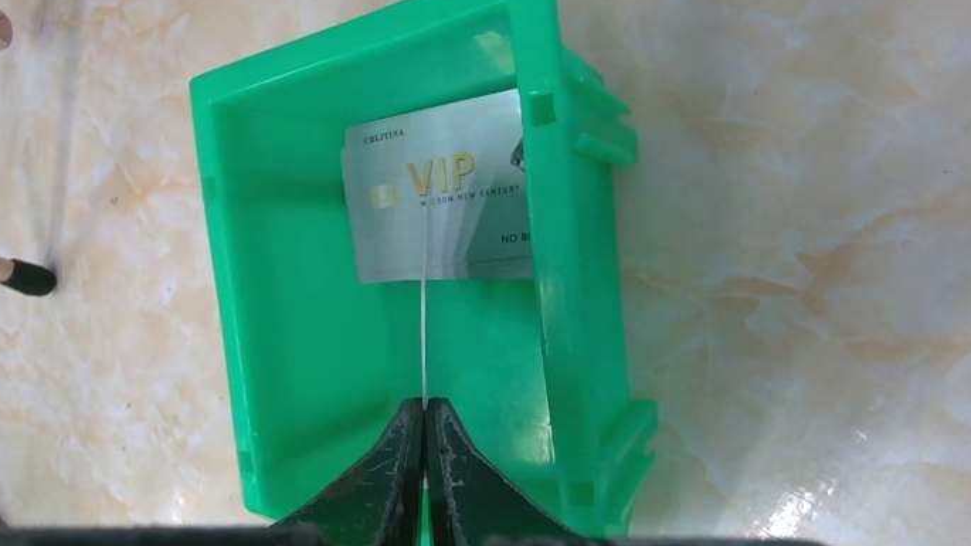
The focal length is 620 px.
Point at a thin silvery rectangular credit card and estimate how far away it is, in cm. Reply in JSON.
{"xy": [431, 159], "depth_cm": 21.6}
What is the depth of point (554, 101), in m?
0.136
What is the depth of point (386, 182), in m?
0.226
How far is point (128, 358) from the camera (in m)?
0.356
